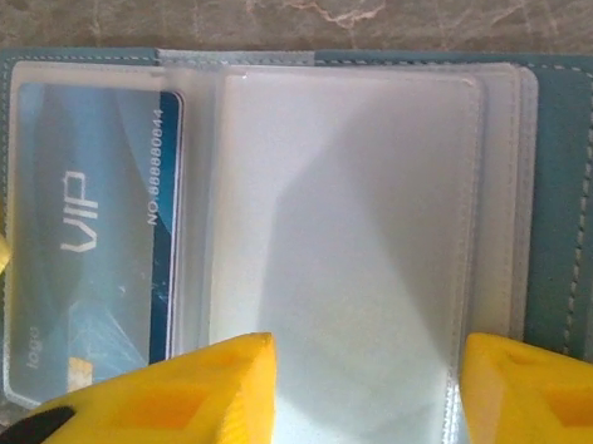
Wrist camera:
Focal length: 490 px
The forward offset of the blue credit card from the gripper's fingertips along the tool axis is 0.041 metres.
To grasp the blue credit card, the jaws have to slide left.
